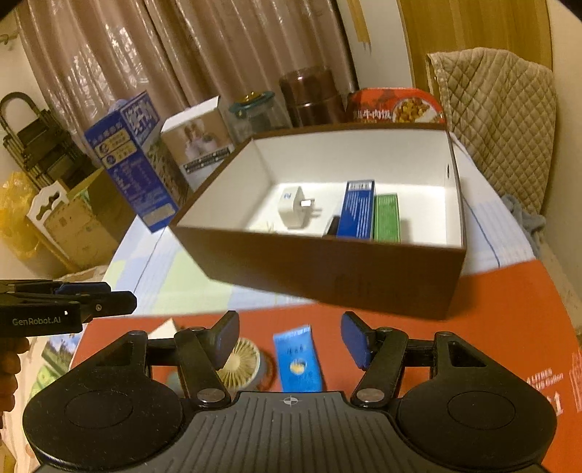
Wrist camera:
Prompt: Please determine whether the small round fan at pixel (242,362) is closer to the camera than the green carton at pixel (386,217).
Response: yes

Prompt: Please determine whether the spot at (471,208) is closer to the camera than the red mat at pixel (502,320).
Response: no

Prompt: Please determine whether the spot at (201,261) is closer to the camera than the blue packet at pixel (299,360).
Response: no

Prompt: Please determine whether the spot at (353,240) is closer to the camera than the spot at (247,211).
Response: yes

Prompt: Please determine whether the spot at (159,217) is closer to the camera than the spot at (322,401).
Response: no

